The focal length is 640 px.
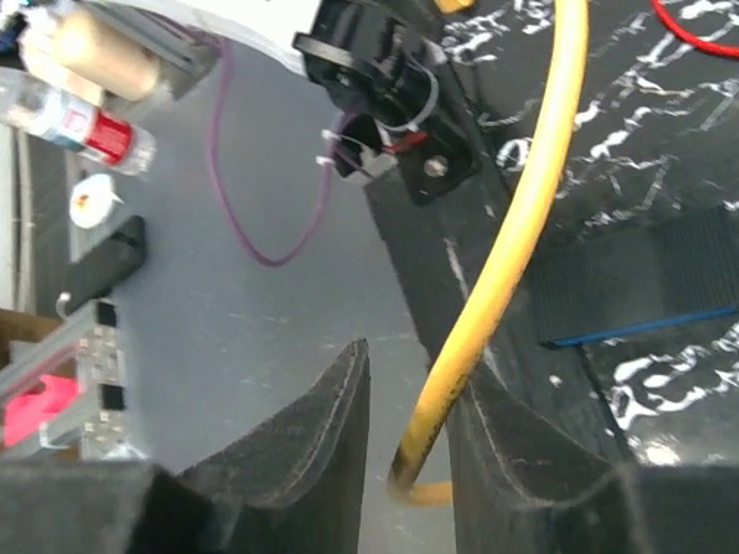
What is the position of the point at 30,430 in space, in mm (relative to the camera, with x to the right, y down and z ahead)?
(-423, 192, 827)

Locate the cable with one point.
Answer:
(527,191)

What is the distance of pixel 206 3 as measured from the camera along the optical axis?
478mm

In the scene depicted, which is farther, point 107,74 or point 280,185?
point 107,74

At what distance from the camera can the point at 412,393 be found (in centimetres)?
52.0

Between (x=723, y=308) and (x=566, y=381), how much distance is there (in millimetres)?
119

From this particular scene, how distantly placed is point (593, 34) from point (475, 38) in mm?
113

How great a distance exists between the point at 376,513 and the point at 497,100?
1.181ft

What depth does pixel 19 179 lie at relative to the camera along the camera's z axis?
2842mm

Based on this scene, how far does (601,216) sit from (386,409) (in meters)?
0.23

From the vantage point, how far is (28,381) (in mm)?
864

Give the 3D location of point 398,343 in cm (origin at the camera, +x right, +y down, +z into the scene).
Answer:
(2.5, 5.6, 54.0)

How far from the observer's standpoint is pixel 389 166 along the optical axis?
59.6 cm

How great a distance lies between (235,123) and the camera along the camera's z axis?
75.8 centimetres

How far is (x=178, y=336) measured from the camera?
72.4cm

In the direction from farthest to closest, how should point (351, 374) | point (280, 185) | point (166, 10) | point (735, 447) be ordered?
point (280, 185) → point (166, 10) → point (735, 447) → point (351, 374)

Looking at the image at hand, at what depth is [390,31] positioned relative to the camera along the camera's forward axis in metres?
0.48

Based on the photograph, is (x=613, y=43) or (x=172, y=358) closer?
(x=613, y=43)
